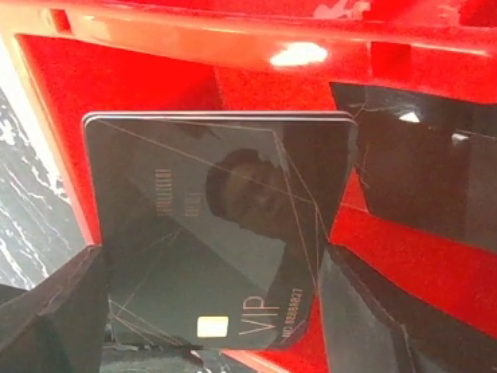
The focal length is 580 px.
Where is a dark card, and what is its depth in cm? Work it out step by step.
Pixel: (218, 181)
Edge pixels: (101, 230), (329, 230)
Span in pixels = 329 − 101 = 228 px
Actual span ≈ 5.3 cm
Depth = focal length × actual span ÷ span in pixels = 580 × 5.3 ÷ 228 = 13.5 cm
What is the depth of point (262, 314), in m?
0.148
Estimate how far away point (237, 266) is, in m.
0.140
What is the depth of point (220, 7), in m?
0.148
